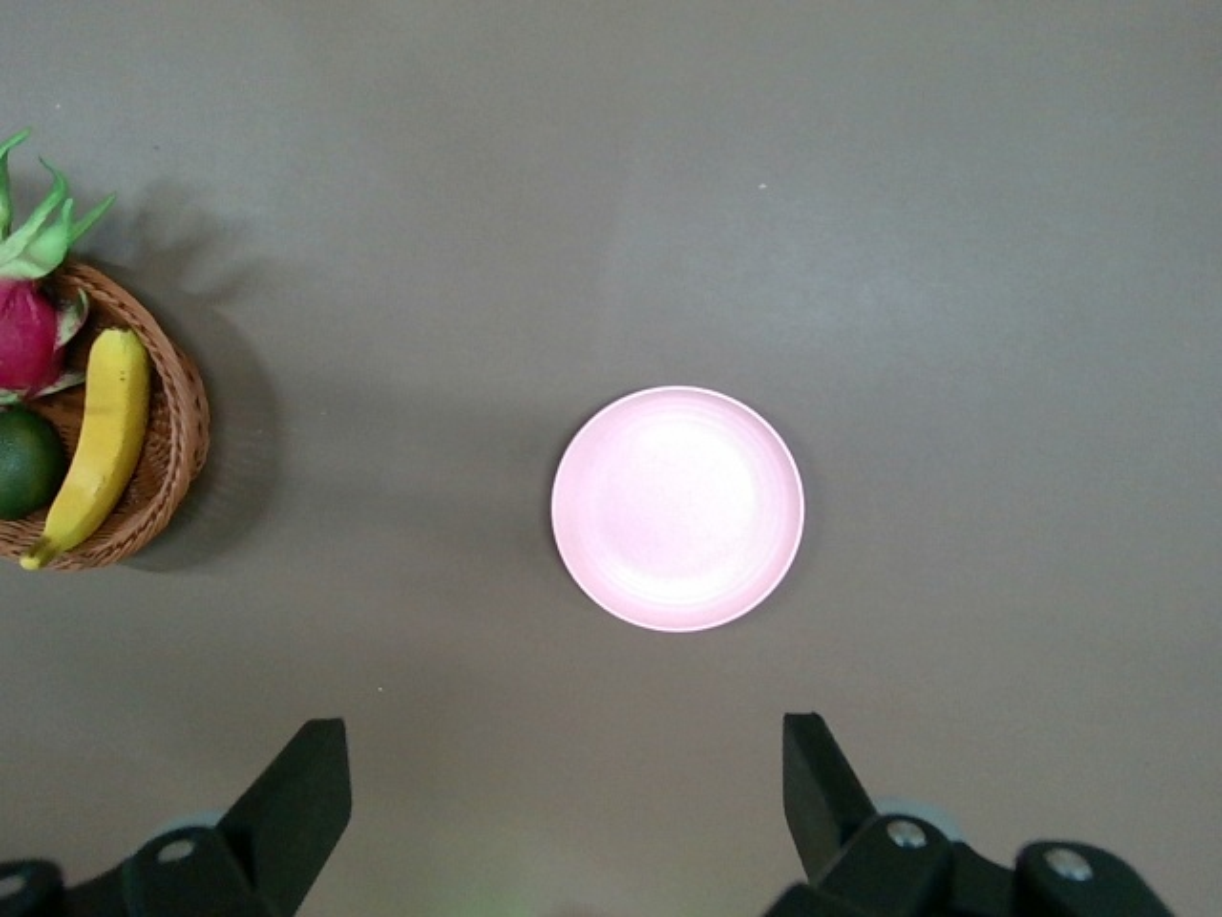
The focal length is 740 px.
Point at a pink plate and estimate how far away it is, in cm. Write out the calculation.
Pixel: (676, 495)
Endpoints: (552, 509), (802, 509)
Apparent size = 802 - 552 = 250 px
Real size ~ 19.6 cm
Distance from the camera = focal length * real size / apparent size = 740 * 19.6 / 250 = 58.0 cm
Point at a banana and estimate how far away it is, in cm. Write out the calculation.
Pixel: (117, 371)
Endpoints: (64, 551), (137, 335)
Apparent size = sqrt((137 - 64)**2 + (551 - 335)**2) = 228 px
Real size ~ 18.1 cm
Distance from the camera = focal length * real size / apparent size = 740 * 18.1 / 228 = 58.7 cm
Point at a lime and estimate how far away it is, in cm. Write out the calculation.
Pixel: (31, 449)
Endpoints: (33, 413), (33, 511)
Apparent size = 511 - 413 = 98 px
Real size ~ 7.8 cm
Distance from the camera = focal length * real size / apparent size = 740 * 7.8 / 98 = 58.9 cm
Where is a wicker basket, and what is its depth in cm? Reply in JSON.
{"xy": [176, 440], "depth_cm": 55.1}
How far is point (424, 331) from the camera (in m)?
0.596
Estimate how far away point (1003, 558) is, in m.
0.588
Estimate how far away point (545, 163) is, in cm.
56.8
